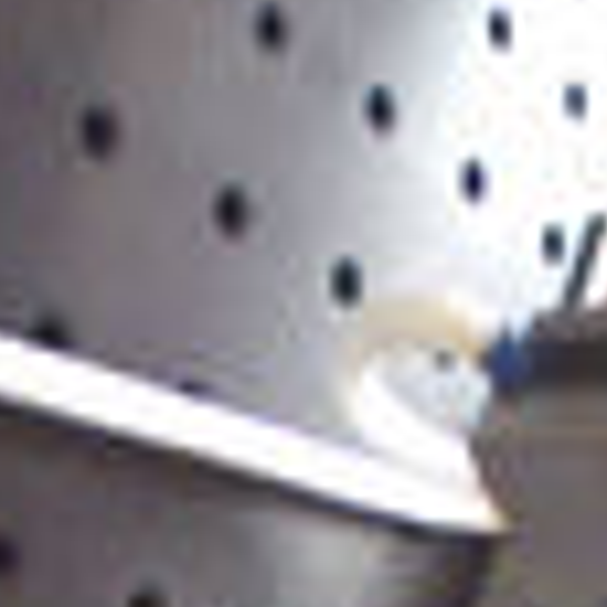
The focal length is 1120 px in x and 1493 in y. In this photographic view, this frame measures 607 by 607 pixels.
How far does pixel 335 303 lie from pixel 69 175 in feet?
0.167

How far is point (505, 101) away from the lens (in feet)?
0.710

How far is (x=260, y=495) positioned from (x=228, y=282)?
2.6 centimetres

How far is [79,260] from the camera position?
16.1 centimetres

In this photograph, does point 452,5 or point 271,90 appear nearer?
point 271,90

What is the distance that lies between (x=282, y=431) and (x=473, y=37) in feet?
0.234

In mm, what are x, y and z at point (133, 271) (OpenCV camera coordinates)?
(-25, -4, 166)

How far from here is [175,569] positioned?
170mm

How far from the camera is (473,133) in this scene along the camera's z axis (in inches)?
8.30

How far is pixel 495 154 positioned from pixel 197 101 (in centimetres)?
6.7

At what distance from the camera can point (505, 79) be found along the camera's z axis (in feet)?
0.710

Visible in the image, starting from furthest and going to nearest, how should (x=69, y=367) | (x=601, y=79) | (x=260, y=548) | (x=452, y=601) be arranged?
(x=601, y=79), (x=452, y=601), (x=260, y=548), (x=69, y=367)

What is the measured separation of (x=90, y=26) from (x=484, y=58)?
83 mm

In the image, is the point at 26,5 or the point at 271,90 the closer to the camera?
the point at 26,5

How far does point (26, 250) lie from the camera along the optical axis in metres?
0.156

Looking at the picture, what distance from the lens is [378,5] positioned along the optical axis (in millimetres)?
197

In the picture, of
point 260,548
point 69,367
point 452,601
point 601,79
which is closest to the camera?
point 69,367

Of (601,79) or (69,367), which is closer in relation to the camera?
(69,367)

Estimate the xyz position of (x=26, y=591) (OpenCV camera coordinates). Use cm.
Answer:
(-4.0, 3.1, 15.4)

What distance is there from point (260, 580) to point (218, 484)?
15 mm

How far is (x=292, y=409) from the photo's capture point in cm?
18.4

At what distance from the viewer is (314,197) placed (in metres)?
0.187

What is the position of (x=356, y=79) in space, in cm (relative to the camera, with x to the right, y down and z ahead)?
(0.9, -2.9, 19.3)
